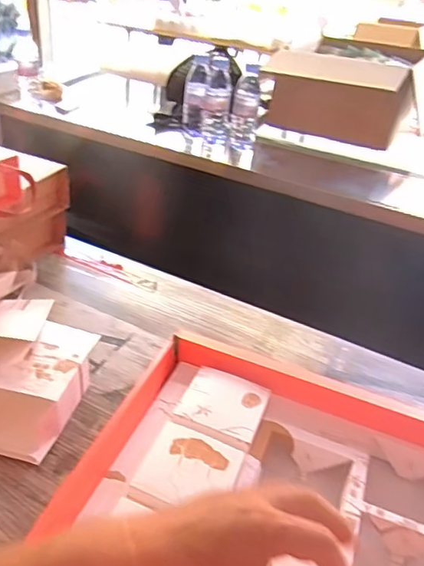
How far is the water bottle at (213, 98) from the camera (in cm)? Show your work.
Edges: (221, 53), (210, 144)
Real span ≈ 21.0 cm
Apparent span = √((221 - 210)² + (144 - 53)²) = 92 px
Focal length ≈ 510 px
Distance = focal length × real span / apparent span = 510 × 21.0 / 92 = 116.4 cm
